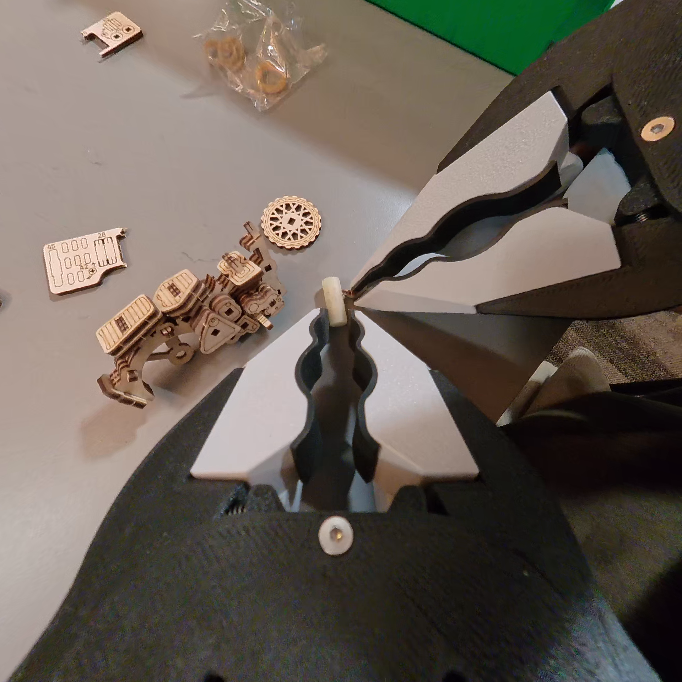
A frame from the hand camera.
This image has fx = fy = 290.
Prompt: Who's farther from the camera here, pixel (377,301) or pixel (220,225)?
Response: It's pixel (220,225).

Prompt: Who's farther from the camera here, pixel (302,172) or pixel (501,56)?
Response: It's pixel (501,56).

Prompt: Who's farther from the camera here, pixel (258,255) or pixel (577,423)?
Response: It's pixel (577,423).

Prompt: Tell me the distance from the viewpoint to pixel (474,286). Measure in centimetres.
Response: Looks like 10.6cm.

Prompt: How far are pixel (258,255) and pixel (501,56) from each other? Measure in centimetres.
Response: I get 23.2cm.

